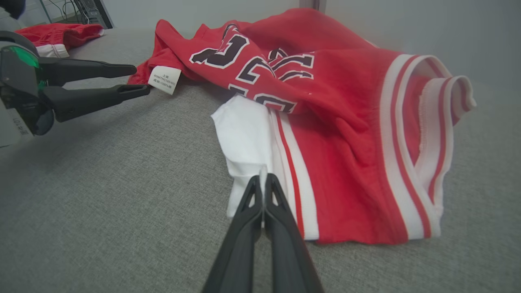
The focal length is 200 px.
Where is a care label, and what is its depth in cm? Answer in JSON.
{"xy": [165, 74], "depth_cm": 20.4}
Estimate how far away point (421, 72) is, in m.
0.146
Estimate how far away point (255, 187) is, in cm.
9.2
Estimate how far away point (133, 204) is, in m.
0.140
